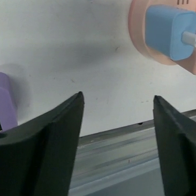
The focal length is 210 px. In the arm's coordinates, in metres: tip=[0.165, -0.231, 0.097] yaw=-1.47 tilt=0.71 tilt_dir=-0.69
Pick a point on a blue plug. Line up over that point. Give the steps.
Blue plug: at (169, 32)
Going straight down, the gripper lands at: (77, 62)
Error right in the picture ≈ 0.060 m
Error up in the picture ≈ 0.037 m
Picture right, in the arm's axes = (cos(yaw), sin(yaw)) = (cos(-1.47), sin(-1.47)) = (0.101, -0.995)
Picture up, in the arm's axes = (-sin(yaw), cos(yaw)) = (0.995, 0.101)
Move = error right × picture right + error up × picture up = 0.060 × (0.101, -0.995) + 0.037 × (0.995, 0.101) = (0.043, -0.056) m
New position = tip + move = (0.165, -0.231) + (0.043, -0.056) = (0.208, -0.287) m
Length of the move = √(0.043² + (-0.056)²) = 0.071 m
Lined up before moving (within 0.02 m)? 0.071 ≥ 0.02, so no
